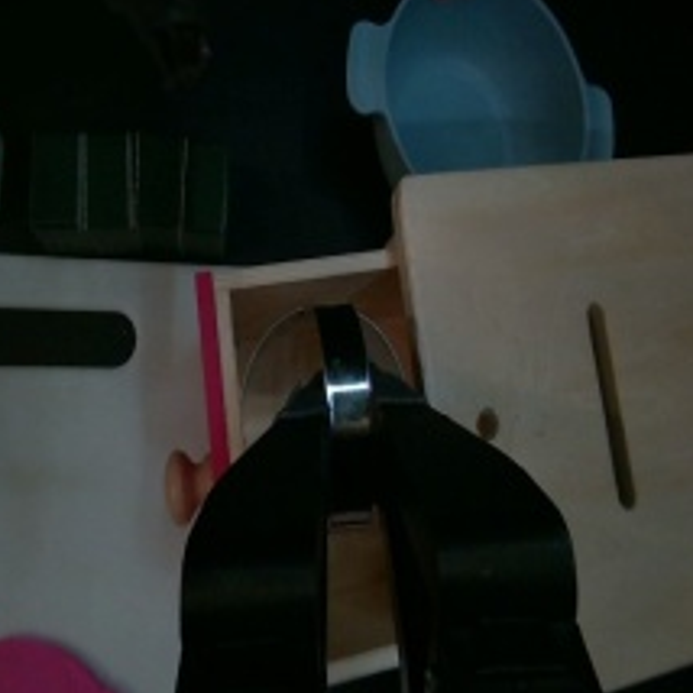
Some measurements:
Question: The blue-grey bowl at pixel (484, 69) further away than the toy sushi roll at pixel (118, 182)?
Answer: yep

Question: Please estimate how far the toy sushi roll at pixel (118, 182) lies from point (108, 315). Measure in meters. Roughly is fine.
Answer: Straight line: 0.06 meters.

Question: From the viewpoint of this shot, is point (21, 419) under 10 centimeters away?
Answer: nope

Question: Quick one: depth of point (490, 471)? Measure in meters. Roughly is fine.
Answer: The camera is 0.09 meters from point (490, 471).

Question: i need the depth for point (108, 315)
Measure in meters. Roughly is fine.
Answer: Approximately 0.28 meters.

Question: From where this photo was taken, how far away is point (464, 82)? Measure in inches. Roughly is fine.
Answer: 14 inches, roughly.

